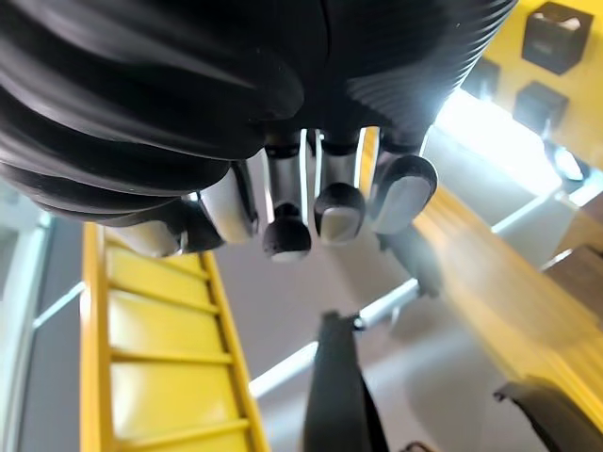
depth of the surface at (338, 225)

0.120 m

depth of the surface at (361, 205)

0.116 m

depth of the surface at (210, 188)

0.091 m

depth of the surface at (236, 214)

0.103 m

depth of the surface at (147, 172)

0.059 m

depth of the surface at (391, 163)

0.100 m

